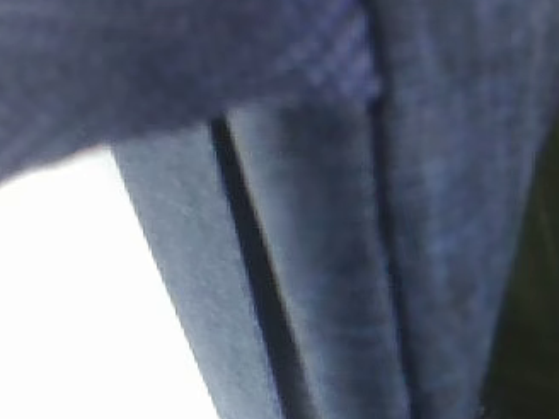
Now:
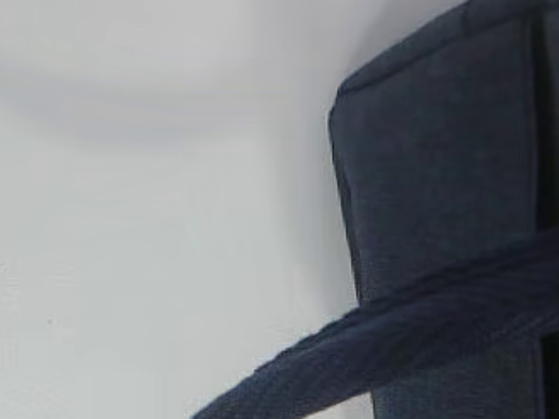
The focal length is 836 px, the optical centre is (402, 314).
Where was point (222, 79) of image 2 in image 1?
out of view
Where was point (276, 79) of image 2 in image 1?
out of view
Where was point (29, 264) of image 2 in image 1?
out of view
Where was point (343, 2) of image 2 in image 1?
out of view
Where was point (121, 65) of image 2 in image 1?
out of view
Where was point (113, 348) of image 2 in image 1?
out of view
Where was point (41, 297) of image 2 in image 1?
out of view
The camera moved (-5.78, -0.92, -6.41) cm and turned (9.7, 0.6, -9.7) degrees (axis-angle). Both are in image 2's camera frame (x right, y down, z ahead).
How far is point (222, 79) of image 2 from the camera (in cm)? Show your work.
In image 1: out of view, so can't triangulate
Estimated depth: about 28.6 cm
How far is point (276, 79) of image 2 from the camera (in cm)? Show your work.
In image 1: out of view, so can't triangulate
Estimated depth: about 29.1 cm
